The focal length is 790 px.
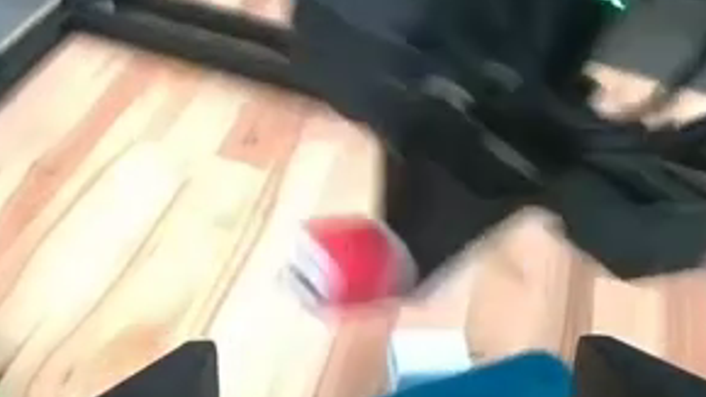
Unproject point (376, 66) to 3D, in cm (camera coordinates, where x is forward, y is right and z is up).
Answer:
(21.7, 0.6, 3.6)

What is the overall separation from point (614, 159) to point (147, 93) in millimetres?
512

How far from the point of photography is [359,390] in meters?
0.489

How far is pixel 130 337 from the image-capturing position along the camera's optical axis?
49.2cm

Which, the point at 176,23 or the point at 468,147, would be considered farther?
the point at 176,23

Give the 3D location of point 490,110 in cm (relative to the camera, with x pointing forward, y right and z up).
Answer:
(24.9, 4.3, 2.7)

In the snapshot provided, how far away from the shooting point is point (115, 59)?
712mm

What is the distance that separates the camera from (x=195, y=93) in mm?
694

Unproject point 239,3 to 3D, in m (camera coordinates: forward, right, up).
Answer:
(0.802, -0.115, 0.196)

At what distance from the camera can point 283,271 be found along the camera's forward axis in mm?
554

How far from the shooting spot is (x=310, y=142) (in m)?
0.669

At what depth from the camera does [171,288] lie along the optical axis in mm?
526

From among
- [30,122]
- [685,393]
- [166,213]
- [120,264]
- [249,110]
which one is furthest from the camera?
[249,110]

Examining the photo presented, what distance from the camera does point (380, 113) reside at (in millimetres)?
226

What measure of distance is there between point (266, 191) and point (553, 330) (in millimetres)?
237

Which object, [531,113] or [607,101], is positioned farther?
[607,101]

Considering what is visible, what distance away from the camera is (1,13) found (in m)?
2.328

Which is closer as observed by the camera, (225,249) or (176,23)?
(225,249)

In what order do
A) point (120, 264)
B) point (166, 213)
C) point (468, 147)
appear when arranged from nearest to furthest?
point (468, 147), point (120, 264), point (166, 213)

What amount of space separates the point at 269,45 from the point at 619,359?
676mm

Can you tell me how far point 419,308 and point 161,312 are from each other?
175 mm

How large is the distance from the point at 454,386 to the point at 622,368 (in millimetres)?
346

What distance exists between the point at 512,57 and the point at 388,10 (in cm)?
4.8
